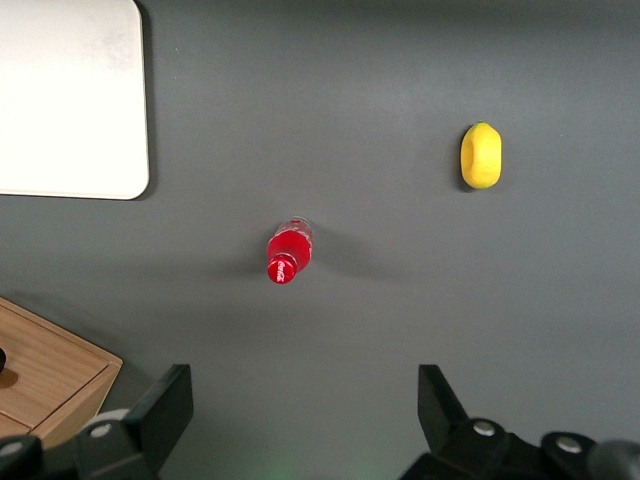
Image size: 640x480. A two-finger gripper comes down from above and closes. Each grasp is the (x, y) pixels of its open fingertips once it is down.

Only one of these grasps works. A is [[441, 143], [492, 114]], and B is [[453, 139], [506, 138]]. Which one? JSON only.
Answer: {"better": "B", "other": "slips"}

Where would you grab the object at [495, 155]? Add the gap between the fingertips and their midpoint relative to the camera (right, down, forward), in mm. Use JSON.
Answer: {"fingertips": [[453, 155], [503, 161]], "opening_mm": 69, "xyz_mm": [207, -111, 516]}

